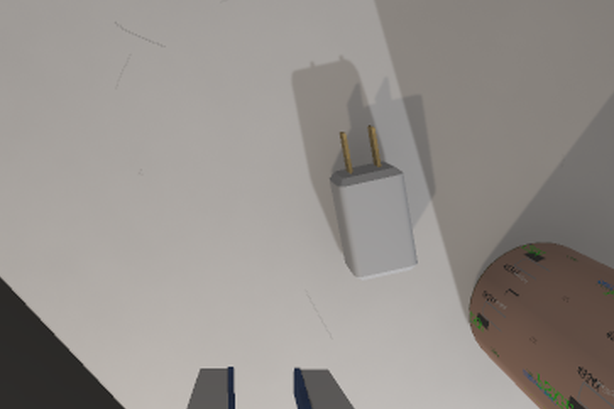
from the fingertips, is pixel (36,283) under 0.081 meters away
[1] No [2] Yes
1

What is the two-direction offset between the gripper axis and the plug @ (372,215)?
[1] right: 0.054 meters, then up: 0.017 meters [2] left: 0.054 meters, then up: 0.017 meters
1

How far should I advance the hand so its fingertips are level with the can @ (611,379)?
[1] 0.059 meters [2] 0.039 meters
2

